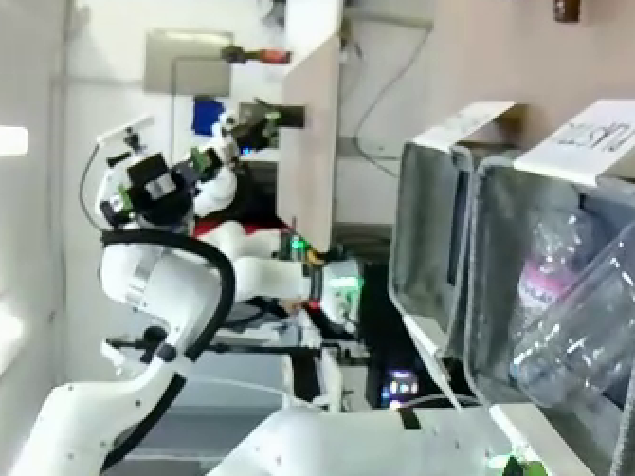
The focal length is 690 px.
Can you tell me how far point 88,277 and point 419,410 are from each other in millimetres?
4797

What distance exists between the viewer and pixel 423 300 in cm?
91.2

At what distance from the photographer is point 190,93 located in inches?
223.29

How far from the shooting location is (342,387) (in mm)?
2146

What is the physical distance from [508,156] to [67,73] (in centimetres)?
541.3

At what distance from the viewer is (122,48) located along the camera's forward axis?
5428 mm

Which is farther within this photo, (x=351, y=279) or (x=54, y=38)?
(x=54, y=38)

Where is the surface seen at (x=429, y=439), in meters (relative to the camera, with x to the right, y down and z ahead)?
(0.154, 0.270, 0.904)

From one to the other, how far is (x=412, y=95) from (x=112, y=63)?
331.2 cm

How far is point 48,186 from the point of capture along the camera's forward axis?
495.3 centimetres

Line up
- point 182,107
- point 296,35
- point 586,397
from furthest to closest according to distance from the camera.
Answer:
point 182,107 > point 296,35 > point 586,397

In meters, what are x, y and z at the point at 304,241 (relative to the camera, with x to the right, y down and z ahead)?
(-0.043, 0.011, 2.277)

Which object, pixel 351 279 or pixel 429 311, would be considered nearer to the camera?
pixel 429 311

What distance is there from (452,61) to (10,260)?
12.537ft

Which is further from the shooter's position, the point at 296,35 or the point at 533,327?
the point at 296,35

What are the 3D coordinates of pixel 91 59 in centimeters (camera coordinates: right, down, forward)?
(-182.2, -150.0, 537.9)

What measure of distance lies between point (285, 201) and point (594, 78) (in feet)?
7.314

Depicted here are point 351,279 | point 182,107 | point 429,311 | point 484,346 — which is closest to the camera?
point 484,346

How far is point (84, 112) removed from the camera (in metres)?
5.401

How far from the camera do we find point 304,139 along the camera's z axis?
2.386 m

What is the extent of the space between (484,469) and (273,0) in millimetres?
5282

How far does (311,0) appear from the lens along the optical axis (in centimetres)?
232.5

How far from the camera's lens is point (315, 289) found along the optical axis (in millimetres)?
2132
